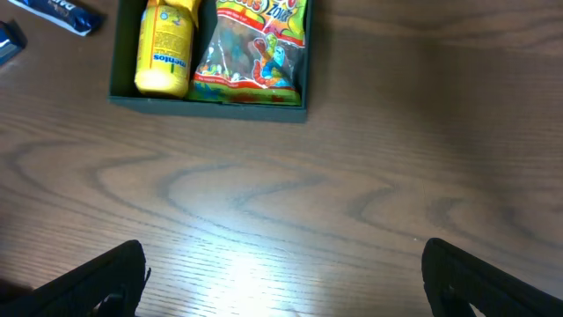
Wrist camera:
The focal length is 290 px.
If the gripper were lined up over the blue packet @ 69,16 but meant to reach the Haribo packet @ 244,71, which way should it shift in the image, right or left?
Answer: right
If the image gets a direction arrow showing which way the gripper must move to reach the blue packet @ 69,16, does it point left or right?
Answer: left
